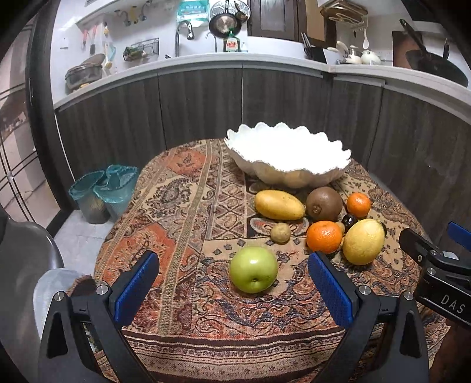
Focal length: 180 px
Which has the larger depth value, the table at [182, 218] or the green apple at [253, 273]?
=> table
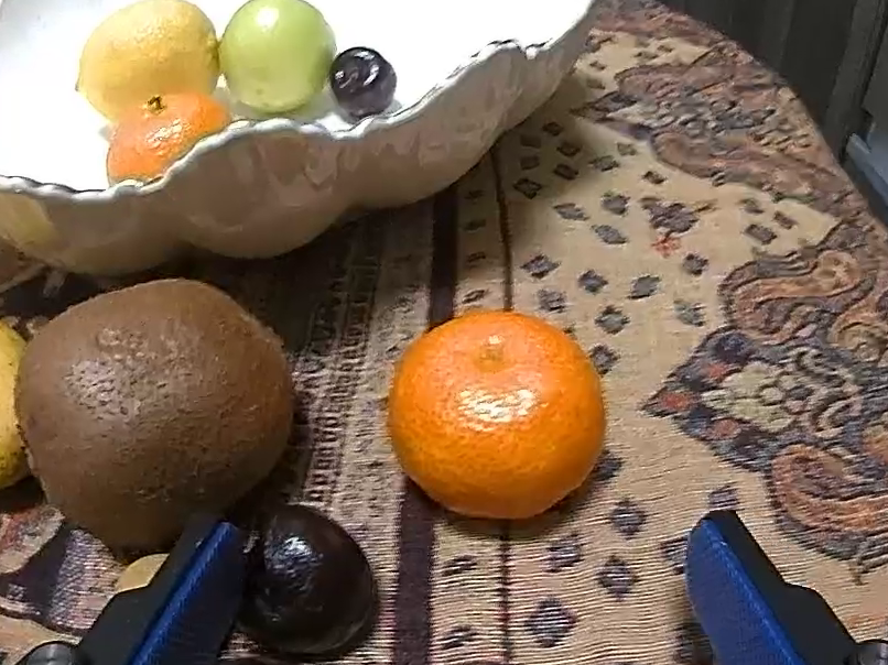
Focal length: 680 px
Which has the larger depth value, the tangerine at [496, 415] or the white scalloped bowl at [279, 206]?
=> white scalloped bowl
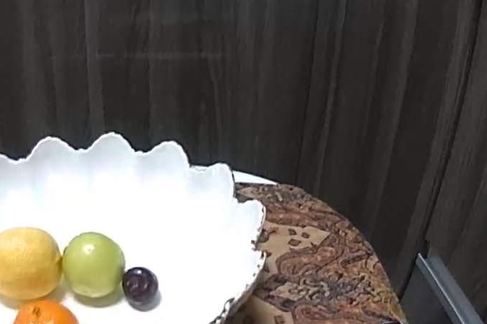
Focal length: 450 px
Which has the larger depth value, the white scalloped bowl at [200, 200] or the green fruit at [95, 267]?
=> white scalloped bowl
